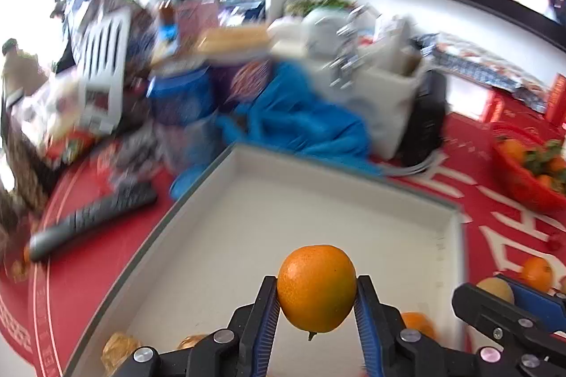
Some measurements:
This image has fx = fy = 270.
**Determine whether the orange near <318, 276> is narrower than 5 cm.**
Yes

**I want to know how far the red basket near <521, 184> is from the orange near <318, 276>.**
About 28.0 cm.

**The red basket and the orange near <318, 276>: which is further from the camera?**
The more distant is the red basket.

